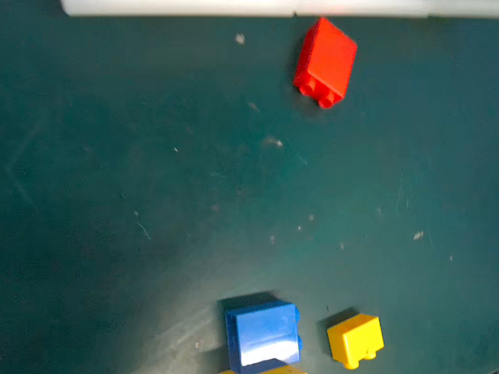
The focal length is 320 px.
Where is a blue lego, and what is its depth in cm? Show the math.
Pixel: (264, 338)
Opposite edges: (228, 345), (298, 332)
Size in the image = √((298 − 228)² + (345 − 332)²) = 71 px
True size ≈ 4.0 cm
Depth = focal length × true size ÷ size in the image = 320 × 4.0 ÷ 71 = 18.0 cm
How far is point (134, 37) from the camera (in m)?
0.16
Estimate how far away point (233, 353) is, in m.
0.17
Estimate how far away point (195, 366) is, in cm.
17.0
